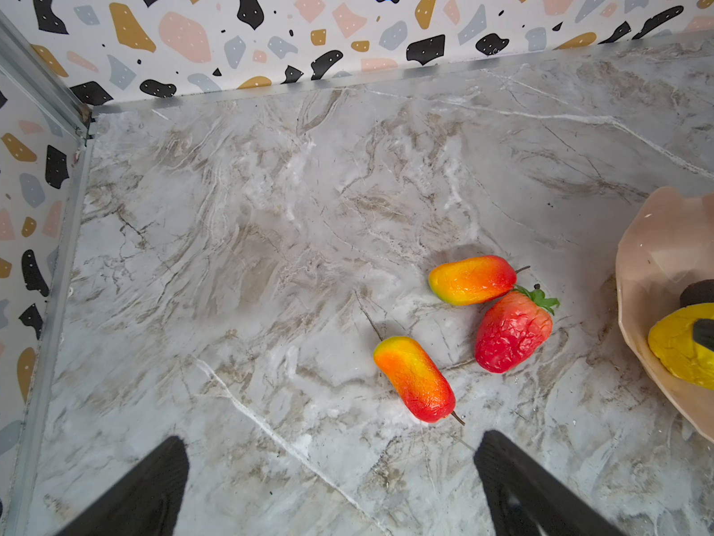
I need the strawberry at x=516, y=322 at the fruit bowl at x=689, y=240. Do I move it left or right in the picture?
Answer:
right
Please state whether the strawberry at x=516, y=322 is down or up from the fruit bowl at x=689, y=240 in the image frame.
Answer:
down
